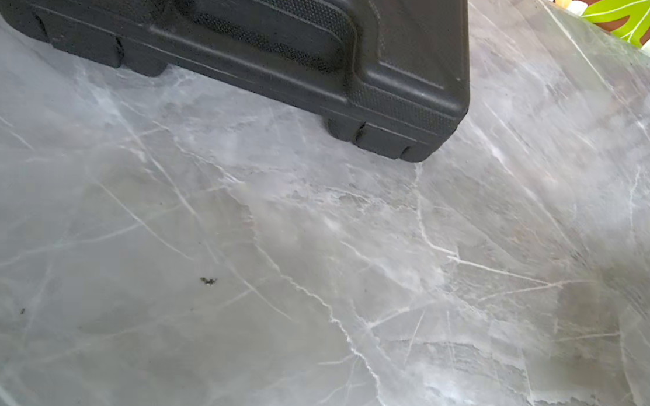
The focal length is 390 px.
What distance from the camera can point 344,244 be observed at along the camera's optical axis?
0.23 metres

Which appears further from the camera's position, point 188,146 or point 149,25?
point 188,146

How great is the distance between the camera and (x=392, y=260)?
0.771ft

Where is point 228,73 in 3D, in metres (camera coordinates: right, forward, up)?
(-0.046, 0.217, 0.061)

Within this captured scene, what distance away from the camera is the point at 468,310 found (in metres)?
0.23

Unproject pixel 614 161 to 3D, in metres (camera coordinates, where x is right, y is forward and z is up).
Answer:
(0.279, 0.338, 0.039)

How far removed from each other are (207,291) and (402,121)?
0.432ft

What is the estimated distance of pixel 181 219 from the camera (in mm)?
214

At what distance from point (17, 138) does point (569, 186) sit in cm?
35.9

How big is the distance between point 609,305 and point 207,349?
0.932 ft

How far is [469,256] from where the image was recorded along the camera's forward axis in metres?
0.25

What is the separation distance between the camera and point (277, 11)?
8.82 inches

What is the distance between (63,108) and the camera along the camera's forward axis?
22.2cm

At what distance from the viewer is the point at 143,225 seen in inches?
8.20

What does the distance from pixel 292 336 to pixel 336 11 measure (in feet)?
0.53

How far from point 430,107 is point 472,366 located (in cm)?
14.5

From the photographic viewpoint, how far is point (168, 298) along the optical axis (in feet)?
0.65

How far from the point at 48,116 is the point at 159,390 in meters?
0.13

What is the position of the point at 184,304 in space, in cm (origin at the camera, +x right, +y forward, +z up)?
(-6.4, 19.8, -4.6)

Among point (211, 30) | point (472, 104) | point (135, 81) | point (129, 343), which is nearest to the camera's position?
point (129, 343)

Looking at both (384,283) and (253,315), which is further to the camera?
(384,283)

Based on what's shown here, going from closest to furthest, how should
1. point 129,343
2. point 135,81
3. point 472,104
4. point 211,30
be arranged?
point 129,343 → point 211,30 → point 135,81 → point 472,104
